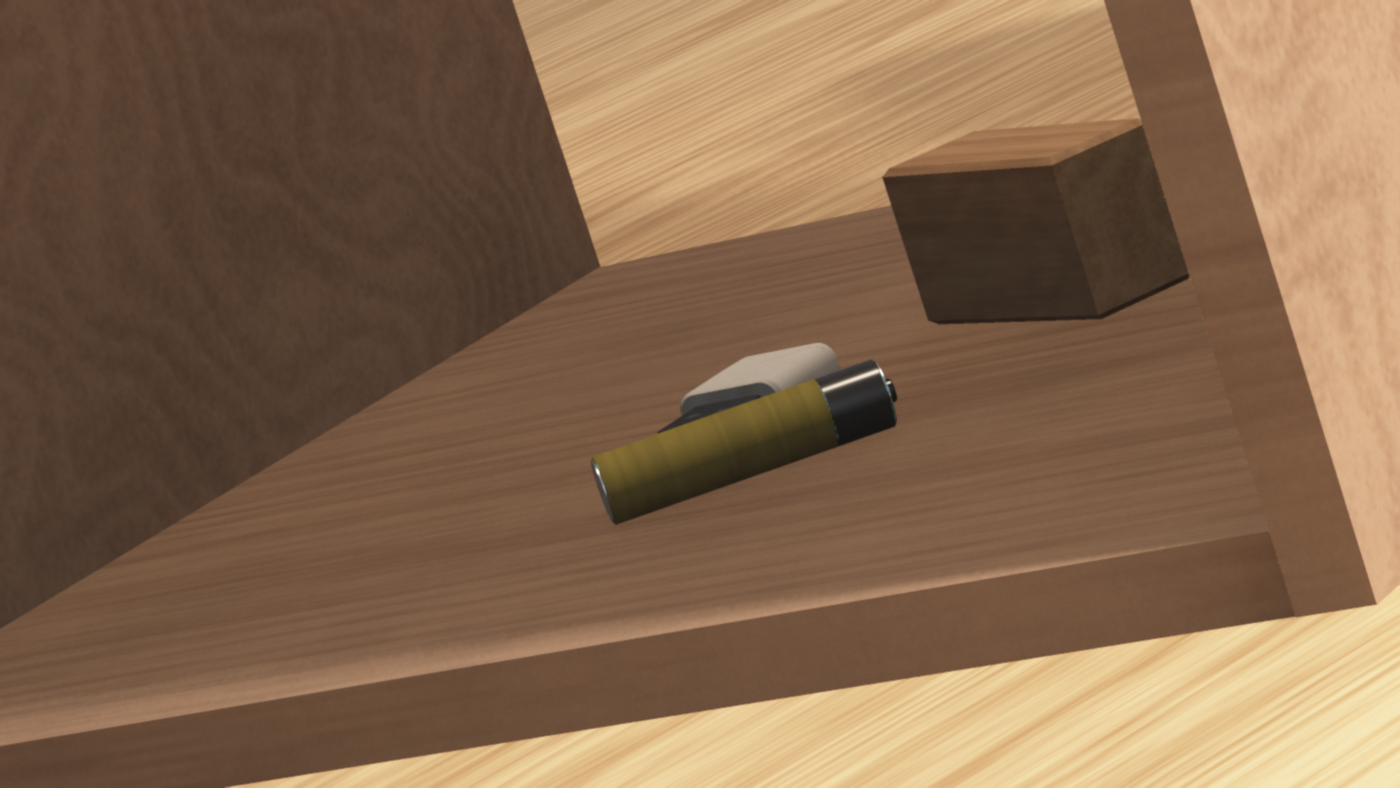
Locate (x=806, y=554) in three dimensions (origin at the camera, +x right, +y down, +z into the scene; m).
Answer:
(0.014, 0.022, 0.817)

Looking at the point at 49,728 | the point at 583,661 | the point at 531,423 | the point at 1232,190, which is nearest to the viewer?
the point at 1232,190

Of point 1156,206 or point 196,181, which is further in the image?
point 196,181

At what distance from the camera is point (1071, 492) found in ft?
2.632

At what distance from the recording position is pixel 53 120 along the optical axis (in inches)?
38.54

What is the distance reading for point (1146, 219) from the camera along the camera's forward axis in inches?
35.86

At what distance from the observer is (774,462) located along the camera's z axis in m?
0.874

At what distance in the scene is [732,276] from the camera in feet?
3.433

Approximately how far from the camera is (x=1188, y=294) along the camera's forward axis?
90.5 centimetres

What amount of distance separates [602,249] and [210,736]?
0.361 meters

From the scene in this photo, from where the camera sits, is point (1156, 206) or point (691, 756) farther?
point (1156, 206)

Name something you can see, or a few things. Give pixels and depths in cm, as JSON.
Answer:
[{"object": "battery", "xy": [745, 441], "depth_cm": 87.1}]

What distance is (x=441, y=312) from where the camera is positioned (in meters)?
1.058

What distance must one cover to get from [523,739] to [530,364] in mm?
216

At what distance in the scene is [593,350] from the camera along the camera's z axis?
101.9 centimetres

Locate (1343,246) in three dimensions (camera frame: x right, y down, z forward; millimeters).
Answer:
(80, -18, 750)

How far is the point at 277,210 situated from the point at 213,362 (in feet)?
0.114

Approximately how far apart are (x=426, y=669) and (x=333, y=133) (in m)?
0.234
